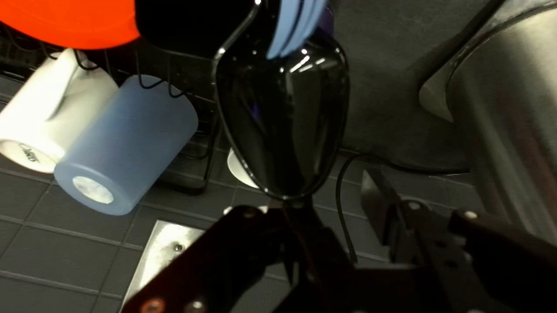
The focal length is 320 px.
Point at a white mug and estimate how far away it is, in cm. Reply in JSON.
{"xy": [56, 124], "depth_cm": 27.7}
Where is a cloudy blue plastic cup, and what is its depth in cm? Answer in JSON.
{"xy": [130, 138], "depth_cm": 28.4}
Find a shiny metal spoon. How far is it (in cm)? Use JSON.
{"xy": [282, 121], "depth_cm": 12.1}
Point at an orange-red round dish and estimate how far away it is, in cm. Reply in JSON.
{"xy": [74, 21], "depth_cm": 23.3}
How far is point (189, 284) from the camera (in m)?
0.08
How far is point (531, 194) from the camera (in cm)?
21.5
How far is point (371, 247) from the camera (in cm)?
38.8
